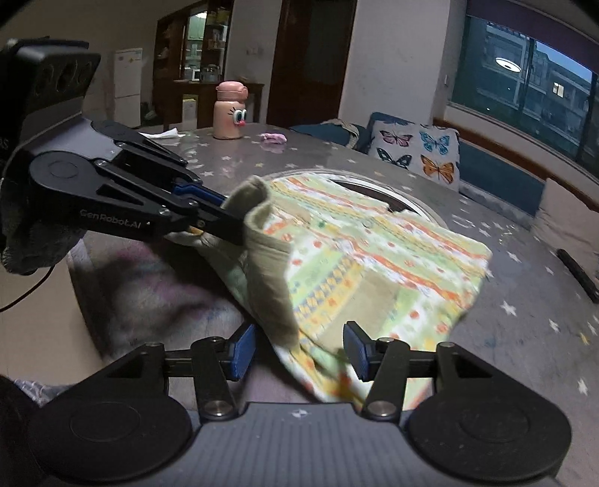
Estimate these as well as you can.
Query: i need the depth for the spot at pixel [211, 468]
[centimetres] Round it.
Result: 4 cm.
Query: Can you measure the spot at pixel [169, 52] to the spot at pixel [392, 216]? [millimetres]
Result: 4822 mm.
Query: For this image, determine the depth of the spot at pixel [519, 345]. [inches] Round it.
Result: 8 in.
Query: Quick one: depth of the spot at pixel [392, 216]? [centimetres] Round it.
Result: 40 cm.
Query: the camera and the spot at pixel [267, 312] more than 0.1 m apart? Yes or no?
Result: Yes.
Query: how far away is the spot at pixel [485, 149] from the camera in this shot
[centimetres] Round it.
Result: 158 cm.
